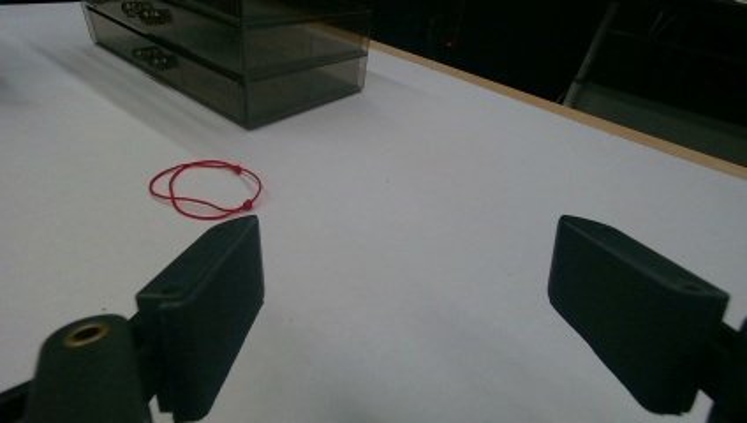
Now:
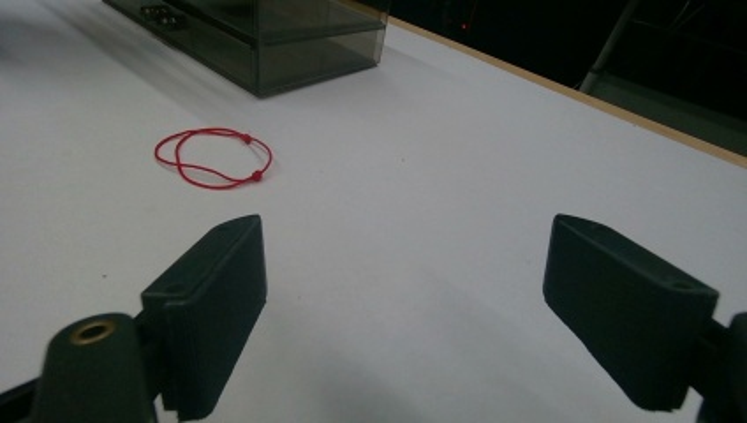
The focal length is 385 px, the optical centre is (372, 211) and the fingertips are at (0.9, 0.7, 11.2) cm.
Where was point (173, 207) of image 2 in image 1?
[168, 239]
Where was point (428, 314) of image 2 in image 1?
[418, 329]
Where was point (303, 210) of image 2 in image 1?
[293, 235]
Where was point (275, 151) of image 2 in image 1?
[264, 180]
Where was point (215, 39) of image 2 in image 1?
[205, 76]
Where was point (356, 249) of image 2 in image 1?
[345, 270]
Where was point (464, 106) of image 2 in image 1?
[446, 126]
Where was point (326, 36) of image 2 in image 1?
[311, 67]
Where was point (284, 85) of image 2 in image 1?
[272, 116]
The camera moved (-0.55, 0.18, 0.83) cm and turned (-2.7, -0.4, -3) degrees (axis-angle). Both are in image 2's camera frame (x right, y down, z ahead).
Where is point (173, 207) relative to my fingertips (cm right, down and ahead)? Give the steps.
Match in image 1: (168, 239)
Lens distortion: small
Corrected for the turn = (168, 239) rotated by (2.7, 0.4, 3) degrees = (171, 210)
Disparity in y = 210 - 207 = 3 px, too small to triangulate
Depth by eye: about 17.5 cm
Right of the camera = (x - centre x) * depth / focal length = (173 - 372) * 17.5 / 385 = -9.0 cm
Down from the camera = (y - centre y) * depth / focal length = (207 - 211) * 17.5 / 385 = -0.2 cm
From the fingertips = (right, down, depth) - fingertips = (-9.0, -0.2, 17.5) - (0.9, 0.7, 11.2) = (-9.9, -0.9, 6.3) cm
Would the fingertips close on that exact spot? no
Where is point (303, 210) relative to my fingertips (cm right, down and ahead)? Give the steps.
Match in image 1: (293, 235)
Lens distortion: small
Corrected for the turn = (293, 235) rotated by (2.7, 0.4, 3) degrees = (295, 213)
Disparity in x = 295 - 303 = -8 px, too small to triangulate
Depth by eye: about 18.8 cm
Right of the camera = (x - centre x) * depth / focal length = (303 - 372) * 18.8 / 385 = -3.4 cm
Down from the camera = (y - centre y) * depth / focal length = (210 - 211) * 18.8 / 385 = 0.0 cm
From the fingertips = (right, down, depth) - fingertips = (-3.4, 0.0, 18.8) - (0.9, 0.7, 11.2) = (-4.3, -0.7, 7.6) cm
Would the fingertips close on that exact spot? no
